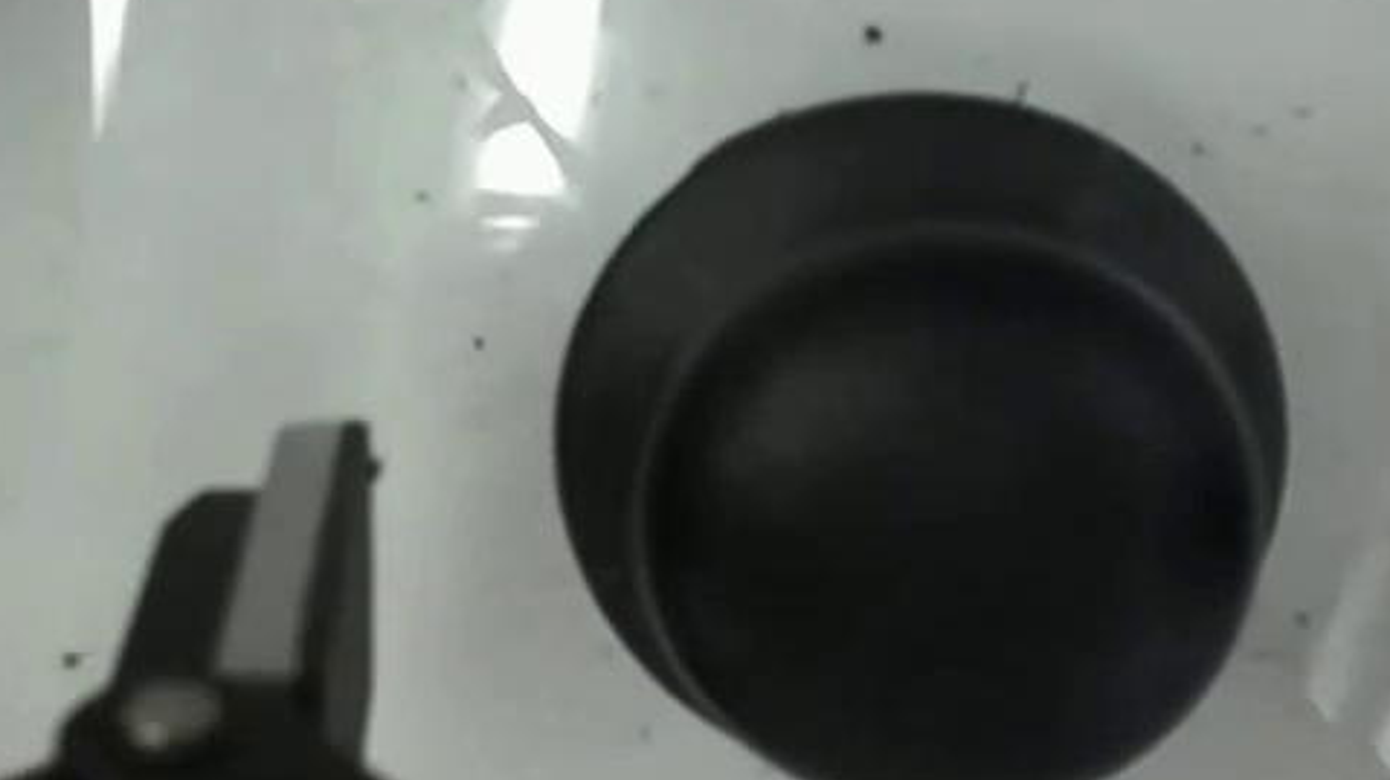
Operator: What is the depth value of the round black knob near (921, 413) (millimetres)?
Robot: 176mm
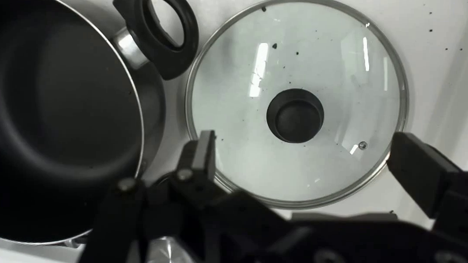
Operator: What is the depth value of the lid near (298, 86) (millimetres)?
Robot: 367mm
